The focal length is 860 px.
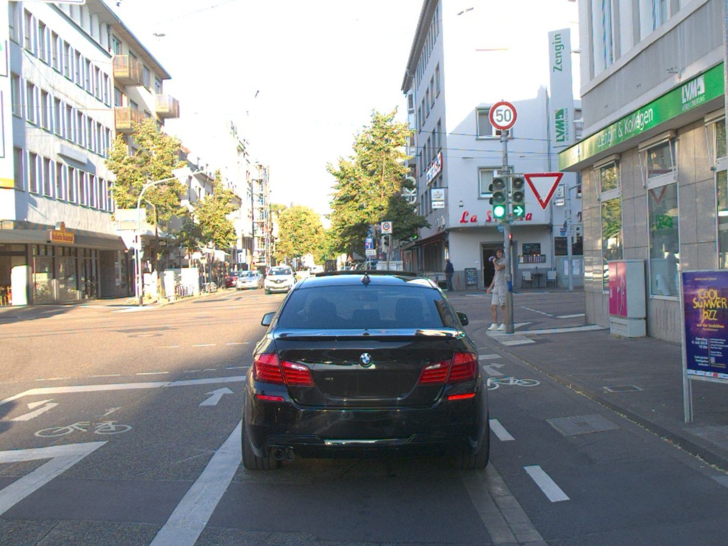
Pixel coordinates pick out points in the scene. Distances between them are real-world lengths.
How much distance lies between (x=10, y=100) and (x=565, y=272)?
93.9 feet

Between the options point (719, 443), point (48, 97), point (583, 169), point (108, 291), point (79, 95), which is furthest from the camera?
point (108, 291)

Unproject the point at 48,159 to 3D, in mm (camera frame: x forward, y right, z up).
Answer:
(41329, -15049, 5183)

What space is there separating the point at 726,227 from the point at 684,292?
5.37 metres

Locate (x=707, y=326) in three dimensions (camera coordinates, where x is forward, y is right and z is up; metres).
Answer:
(7.17, 2.90, -0.43)

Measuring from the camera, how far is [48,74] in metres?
41.7

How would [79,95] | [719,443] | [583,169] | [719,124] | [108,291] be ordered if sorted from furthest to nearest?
1. [108,291]
2. [79,95]
3. [583,169]
4. [719,124]
5. [719,443]

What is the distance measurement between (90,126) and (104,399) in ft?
136

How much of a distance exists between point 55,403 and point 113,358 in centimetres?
475

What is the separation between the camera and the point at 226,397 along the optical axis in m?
10.4

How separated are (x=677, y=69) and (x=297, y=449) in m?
10.2

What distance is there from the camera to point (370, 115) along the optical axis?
49676mm

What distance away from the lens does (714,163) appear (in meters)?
12.1

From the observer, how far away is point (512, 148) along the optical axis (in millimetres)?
46748

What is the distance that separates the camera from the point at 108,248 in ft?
160

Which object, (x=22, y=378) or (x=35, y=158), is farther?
(x=35, y=158)

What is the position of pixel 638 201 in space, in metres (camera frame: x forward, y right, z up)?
(15.44, 4.99, 1.25)

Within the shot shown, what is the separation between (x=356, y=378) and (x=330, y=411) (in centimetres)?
35

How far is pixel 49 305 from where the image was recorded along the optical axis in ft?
134

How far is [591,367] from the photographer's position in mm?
11422

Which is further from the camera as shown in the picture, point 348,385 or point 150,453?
point 150,453

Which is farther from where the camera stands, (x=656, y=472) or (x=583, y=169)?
(x=583, y=169)

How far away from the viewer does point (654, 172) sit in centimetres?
1764
